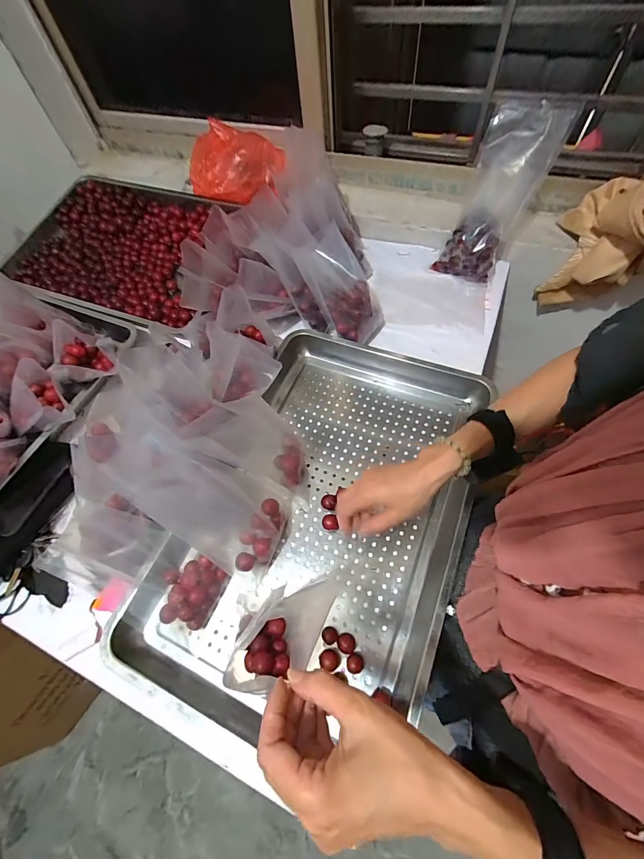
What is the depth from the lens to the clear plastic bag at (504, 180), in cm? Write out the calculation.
Edge pixels: (543, 100), (455, 277)
Physical size across the line of sight ~ 41.8 cm
Size in the image = sqrt((543 - 455)**2 + (277 - 100)**2) = 198 px
Focal length ~ 340 px
Distance from the camera = focal length * physical size / size in the image = 340 * 41.8 / 198 = 71.8 cm
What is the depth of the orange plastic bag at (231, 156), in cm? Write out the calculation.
Edge pixels: (194, 142), (282, 170)
Physical size across the line of sight ~ 22.2 cm
Size in the image = sqrt((282 - 194)**2 + (170 - 142)**2) = 92 px
Distance from the camera = focal length * physical size / size in the image = 340 * 22.2 / 92 = 82.0 cm
